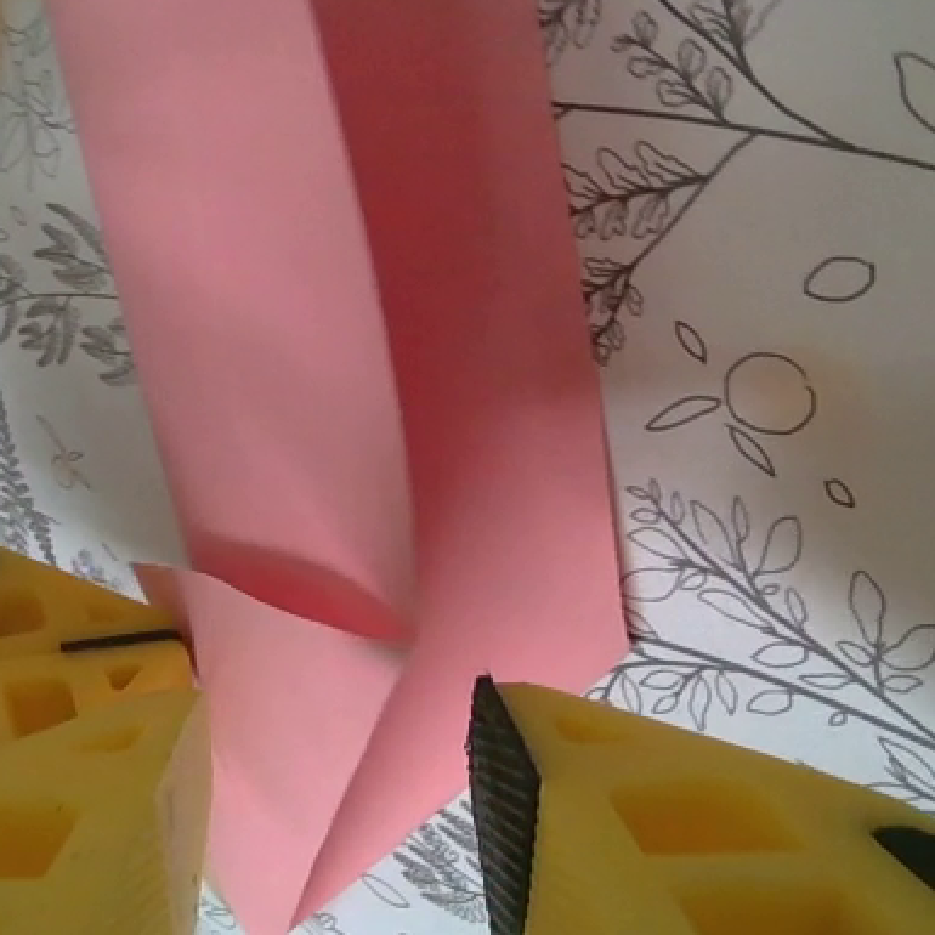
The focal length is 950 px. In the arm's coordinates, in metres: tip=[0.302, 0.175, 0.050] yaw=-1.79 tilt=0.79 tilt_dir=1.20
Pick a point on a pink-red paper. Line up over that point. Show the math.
Pink-red paper: pixel (443, 525)
Going straight down, the gripper lands at: (529, 598)
Offset right in the picture ≈ -0.008 m
Offset up in the picture ≈ 0.009 m
Picture right, in the arm's axes = (cos(yaw), sin(yaw)) = (cos(-1.79), sin(-1.79)) = (-0.217, -0.976)
Picture up, in the arm's axes = (-sin(yaw), cos(yaw)) = (0.976, -0.217)
Move = offset right × picture right + offset up × picture up = -0.008 × (-0.217, -0.976) + 0.009 × (0.976, -0.217) = (0.011, 0.006) m
Goal = tip + move = (0.302, 0.175) + (0.011, 0.006) = (0.313, 0.181) m
Length of the move = √(0.011² + 0.006²) = 0.013 m
Lined up before the move (within 0.02 m)? 0.013 < 0.02, so yes
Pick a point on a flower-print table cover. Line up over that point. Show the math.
Flower-print table cover: pixel (822, 1)
Going straight down, the gripper lands at: (529, 598)
Offset right in the picture ≈ 0.022 m
Offset up in the picture ≈ 0.067 m
Picture right, in the arm's axes = (cos(yaw), sin(yaw)) = (cos(-1.79), sin(-1.79)) = (-0.217, -0.976)
Picture up, in the arm's axes = (-sin(yaw), cos(yaw)) = (0.976, -0.217)
Move = offset right × picture right + offset up × picture up = 0.022 × (-0.217, -0.976) + 0.067 × (0.976, -0.217) = (0.061, -0.036) m
Goal = tip + move = (0.302, 0.175) + (0.061, -0.036) = (0.363, 0.139) m
Length of the move = √(0.061² + (-0.036)²) = 0.071 m
Lined up before the move (within 0.02 m)? 0.071 ≥ 0.02, so no
